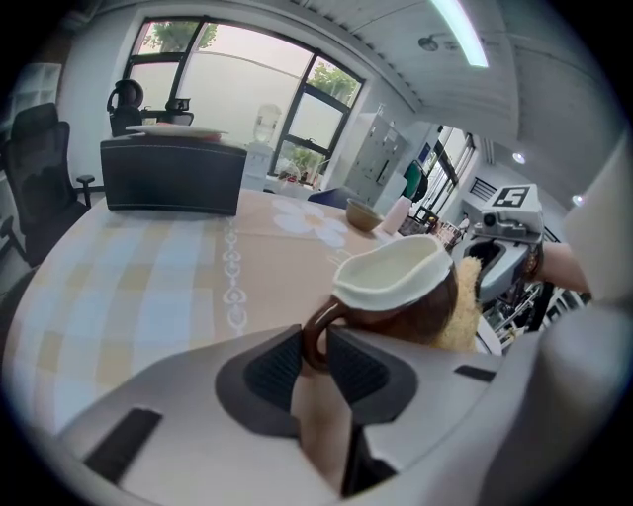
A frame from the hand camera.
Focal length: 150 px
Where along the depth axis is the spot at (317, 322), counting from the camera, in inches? Close to 3.9 in.
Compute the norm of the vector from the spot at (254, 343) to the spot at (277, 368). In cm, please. approx 1.8 cm
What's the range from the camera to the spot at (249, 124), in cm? I'd say 165.9 cm.
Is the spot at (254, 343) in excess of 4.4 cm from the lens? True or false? True.
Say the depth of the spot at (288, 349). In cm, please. The depth is 8.0 cm.
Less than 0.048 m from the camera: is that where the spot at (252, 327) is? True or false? False.
